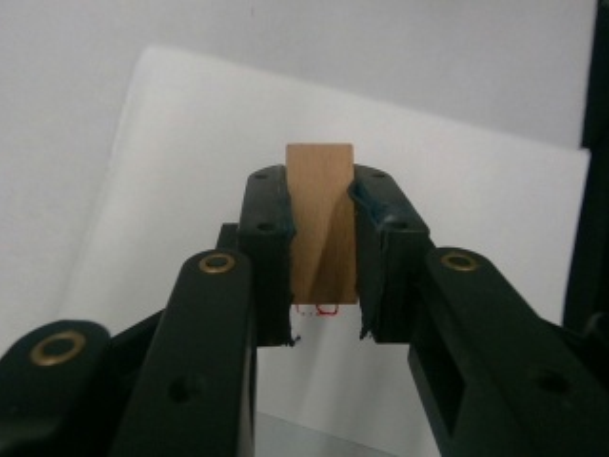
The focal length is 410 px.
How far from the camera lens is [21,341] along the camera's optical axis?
6.0 centimetres

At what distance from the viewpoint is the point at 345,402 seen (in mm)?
122

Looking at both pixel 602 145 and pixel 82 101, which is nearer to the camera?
pixel 82 101

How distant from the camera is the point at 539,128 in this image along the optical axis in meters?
0.141

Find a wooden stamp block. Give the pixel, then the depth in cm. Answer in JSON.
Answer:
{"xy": [320, 219], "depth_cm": 10.2}

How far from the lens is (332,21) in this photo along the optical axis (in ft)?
0.491

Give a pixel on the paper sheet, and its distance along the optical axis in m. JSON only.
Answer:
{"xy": [177, 191], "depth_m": 0.135}

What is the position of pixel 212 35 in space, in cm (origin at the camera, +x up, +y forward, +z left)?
(7.0, 14.9, 3.4)

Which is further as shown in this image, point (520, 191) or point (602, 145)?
point (602, 145)

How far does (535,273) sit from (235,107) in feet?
0.366

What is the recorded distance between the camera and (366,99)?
0.143 meters

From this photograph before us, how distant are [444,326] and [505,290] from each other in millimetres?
12

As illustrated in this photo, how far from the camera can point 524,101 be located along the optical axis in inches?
5.62

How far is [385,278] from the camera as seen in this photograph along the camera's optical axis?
0.084 meters

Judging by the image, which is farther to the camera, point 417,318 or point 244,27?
point 244,27

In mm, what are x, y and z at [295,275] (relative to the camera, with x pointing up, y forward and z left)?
(-12, 103, 2)

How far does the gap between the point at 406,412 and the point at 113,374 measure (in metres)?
0.090

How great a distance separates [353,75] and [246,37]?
41 mm

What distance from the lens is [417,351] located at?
8.2cm
